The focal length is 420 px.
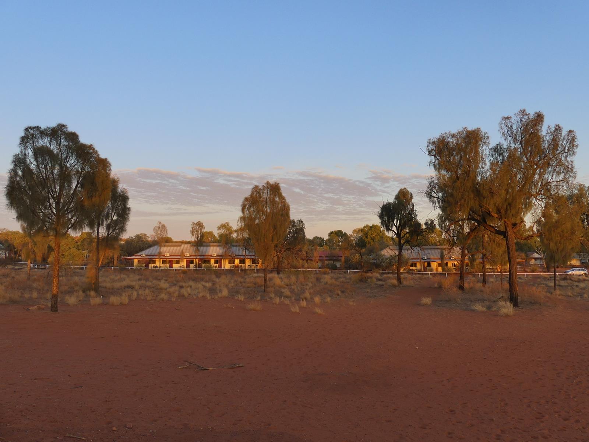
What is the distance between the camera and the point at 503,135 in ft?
66.2

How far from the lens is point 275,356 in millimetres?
10852

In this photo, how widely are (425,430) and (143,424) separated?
4.00 meters

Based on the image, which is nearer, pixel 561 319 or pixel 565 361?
pixel 565 361

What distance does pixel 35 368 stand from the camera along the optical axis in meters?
8.53

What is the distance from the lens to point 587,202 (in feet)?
72.4

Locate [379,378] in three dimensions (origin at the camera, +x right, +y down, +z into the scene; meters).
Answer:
(1.81, 3.34, 8.98)

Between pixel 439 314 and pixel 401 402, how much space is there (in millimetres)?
12565

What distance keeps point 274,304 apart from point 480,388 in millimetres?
14800

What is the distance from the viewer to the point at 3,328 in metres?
13.0

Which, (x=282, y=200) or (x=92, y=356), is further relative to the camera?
(x=282, y=200)

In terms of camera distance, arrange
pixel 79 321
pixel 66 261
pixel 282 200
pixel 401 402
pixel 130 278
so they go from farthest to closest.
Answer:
pixel 66 261, pixel 130 278, pixel 282 200, pixel 79 321, pixel 401 402

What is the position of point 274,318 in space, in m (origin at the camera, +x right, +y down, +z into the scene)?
(-0.83, 4.01, 17.45)

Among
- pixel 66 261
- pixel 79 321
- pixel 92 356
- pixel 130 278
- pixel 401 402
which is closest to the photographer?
pixel 401 402

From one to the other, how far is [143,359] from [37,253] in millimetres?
23773

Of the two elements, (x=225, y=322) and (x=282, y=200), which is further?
(x=282, y=200)

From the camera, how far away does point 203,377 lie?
28.2ft

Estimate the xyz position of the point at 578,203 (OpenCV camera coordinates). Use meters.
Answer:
(13.67, -0.86, 20.31)

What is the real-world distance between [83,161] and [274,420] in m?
14.5

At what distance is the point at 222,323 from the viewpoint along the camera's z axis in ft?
51.6

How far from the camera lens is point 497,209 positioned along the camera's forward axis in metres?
20.2

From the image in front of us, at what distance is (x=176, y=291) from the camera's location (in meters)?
26.7

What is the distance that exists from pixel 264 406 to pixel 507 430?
3.69 metres
